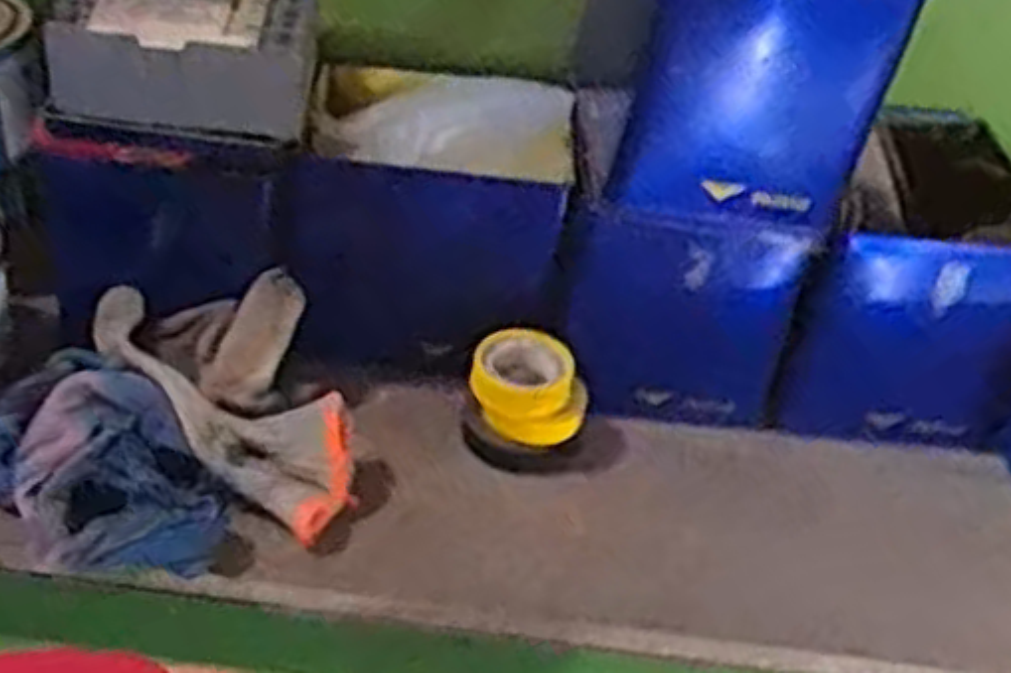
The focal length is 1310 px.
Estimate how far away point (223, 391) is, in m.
0.647
